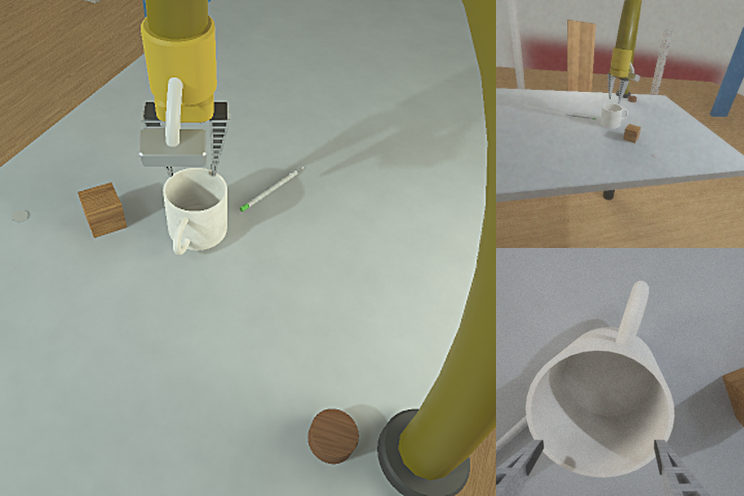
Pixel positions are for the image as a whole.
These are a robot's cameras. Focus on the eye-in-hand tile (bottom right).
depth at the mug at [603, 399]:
203 millimetres
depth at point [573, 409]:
192 millimetres
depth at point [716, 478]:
232 millimetres
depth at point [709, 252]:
168 millimetres
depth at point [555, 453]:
139 millimetres
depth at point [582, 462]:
146 millimetres
